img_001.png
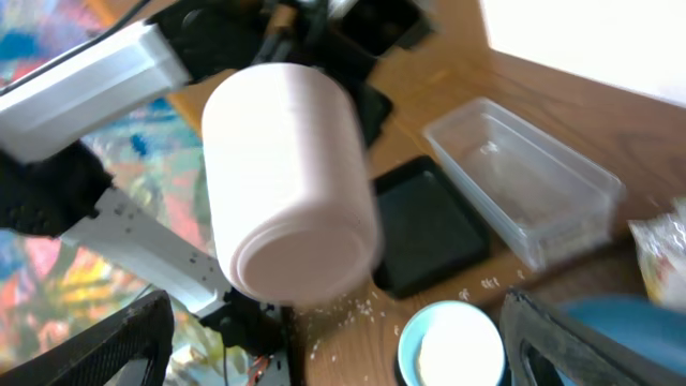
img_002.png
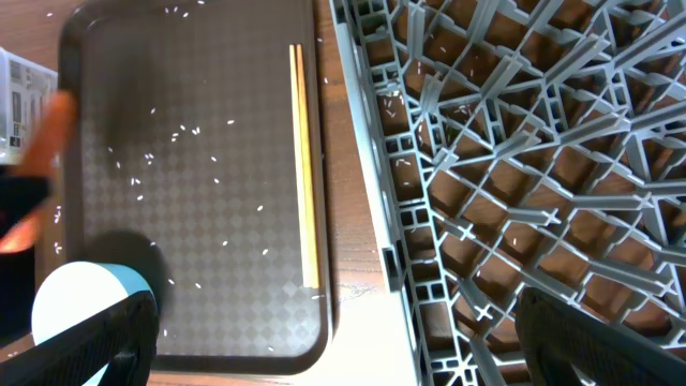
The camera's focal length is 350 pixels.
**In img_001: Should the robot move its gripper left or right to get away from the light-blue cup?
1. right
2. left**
2.

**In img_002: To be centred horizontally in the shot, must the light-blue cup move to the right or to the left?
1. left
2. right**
2.

